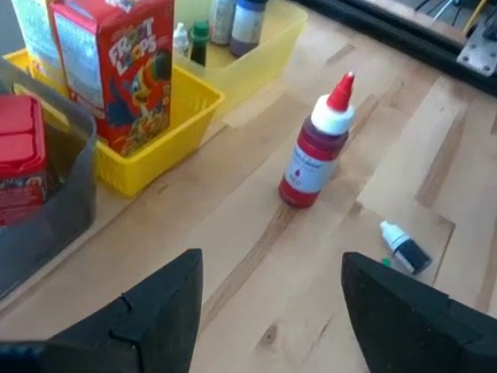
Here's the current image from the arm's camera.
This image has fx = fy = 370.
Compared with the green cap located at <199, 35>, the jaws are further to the right in the image.
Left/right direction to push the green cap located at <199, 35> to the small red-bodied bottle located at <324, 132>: right.
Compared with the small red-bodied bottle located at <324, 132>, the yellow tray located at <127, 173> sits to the left in the photo.
